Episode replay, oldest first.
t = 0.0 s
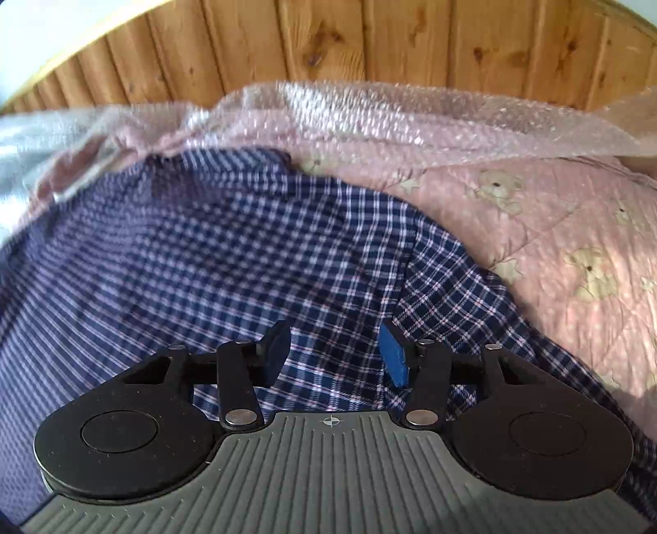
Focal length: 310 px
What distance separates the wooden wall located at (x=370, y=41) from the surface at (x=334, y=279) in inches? 9.3 in
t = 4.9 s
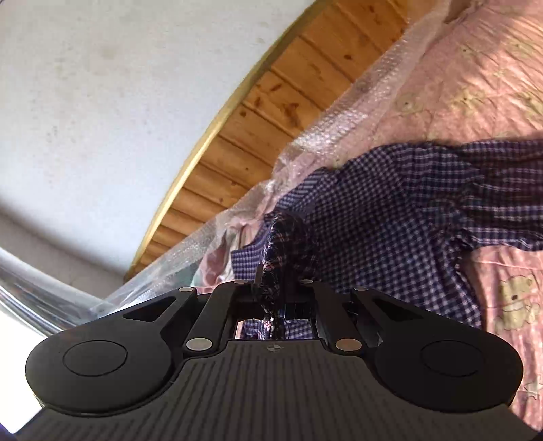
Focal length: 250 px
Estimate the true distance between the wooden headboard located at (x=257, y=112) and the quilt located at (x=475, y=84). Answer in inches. 16.5 in
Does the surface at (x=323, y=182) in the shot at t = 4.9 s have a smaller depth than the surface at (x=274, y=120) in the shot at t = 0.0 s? no
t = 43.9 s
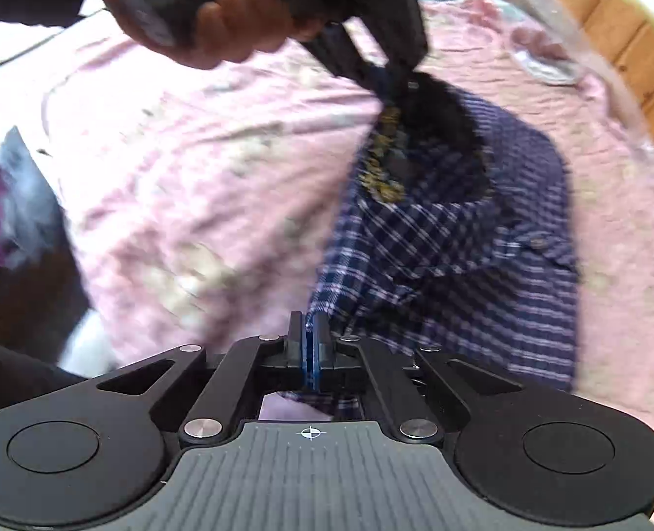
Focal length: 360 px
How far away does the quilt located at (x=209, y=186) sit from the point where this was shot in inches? 10.7 in
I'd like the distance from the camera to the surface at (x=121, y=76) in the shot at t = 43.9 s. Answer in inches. 11.9 in
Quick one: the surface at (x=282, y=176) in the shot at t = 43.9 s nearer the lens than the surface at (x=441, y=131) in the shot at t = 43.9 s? no
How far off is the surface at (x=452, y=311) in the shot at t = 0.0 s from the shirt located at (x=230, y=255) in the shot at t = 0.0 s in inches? 6.3 in
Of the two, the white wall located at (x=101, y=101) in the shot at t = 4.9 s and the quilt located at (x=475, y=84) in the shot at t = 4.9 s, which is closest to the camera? the quilt
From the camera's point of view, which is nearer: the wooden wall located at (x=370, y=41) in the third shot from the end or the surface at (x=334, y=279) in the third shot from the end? the surface at (x=334, y=279) in the third shot from the end
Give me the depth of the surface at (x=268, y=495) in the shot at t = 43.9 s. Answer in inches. 1.8 in
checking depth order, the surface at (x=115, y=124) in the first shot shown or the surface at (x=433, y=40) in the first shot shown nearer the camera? the surface at (x=433, y=40) in the first shot shown
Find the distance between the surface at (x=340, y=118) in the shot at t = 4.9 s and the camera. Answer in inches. 18.6 in
